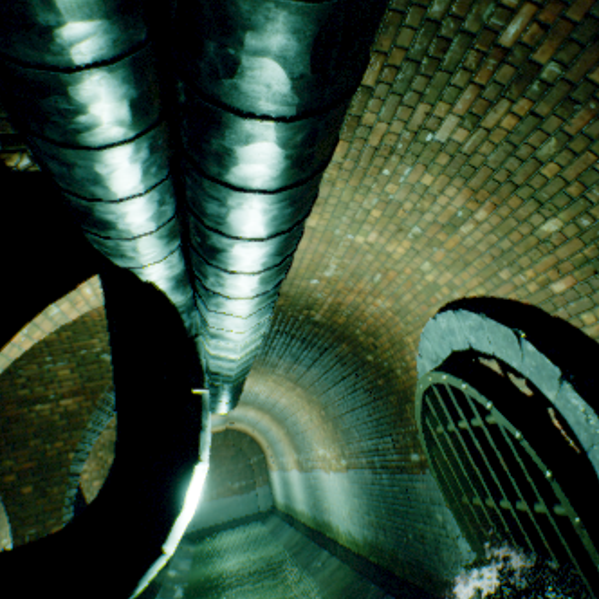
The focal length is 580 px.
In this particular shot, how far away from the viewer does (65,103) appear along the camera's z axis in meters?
2.01

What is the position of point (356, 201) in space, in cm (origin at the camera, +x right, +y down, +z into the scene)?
(46, -80, 458)

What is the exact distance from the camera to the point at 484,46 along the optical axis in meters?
2.61

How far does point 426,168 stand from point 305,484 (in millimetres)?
17050

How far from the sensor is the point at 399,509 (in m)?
9.69

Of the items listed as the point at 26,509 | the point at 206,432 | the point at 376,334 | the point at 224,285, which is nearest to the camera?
the point at 224,285

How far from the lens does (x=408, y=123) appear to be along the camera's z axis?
3406 mm

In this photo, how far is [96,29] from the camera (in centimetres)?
169

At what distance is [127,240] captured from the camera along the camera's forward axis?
10.7 feet

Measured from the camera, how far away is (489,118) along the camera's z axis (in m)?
3.08

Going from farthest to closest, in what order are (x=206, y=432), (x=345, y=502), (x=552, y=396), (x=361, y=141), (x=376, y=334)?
(x=345, y=502) → (x=376, y=334) → (x=206, y=432) → (x=552, y=396) → (x=361, y=141)

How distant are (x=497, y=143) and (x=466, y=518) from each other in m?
4.23

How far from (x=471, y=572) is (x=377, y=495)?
14.8 feet

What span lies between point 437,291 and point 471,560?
2.92 meters

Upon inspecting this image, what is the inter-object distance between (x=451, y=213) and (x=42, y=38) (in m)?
3.13

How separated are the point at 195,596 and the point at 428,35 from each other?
17.4 m

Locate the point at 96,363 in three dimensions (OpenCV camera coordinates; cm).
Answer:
(-244, 71, 779)

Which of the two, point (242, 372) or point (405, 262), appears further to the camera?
point (242, 372)

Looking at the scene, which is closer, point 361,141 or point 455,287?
point 361,141

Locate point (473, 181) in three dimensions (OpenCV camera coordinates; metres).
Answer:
(1.17, -0.79, 3.69)

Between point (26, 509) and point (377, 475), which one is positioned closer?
point (26, 509)

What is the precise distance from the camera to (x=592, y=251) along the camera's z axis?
3.41 meters

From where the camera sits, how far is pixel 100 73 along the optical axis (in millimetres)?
1880
